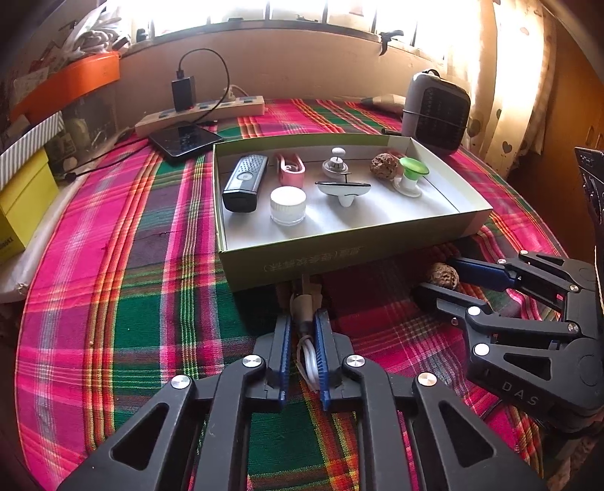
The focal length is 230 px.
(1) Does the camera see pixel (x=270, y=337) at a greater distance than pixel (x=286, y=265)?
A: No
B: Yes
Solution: A: No
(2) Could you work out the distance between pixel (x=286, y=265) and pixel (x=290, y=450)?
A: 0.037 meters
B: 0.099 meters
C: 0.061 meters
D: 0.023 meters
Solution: B: 0.099 meters
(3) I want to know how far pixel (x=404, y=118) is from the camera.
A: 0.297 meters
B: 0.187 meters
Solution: A: 0.297 meters
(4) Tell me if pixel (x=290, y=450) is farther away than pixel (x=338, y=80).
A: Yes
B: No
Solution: B: No
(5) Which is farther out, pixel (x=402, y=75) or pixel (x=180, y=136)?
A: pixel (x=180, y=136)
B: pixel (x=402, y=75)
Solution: B: pixel (x=402, y=75)
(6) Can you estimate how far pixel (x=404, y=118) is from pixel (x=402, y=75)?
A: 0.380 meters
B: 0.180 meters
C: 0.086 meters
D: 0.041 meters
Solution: A: 0.380 meters
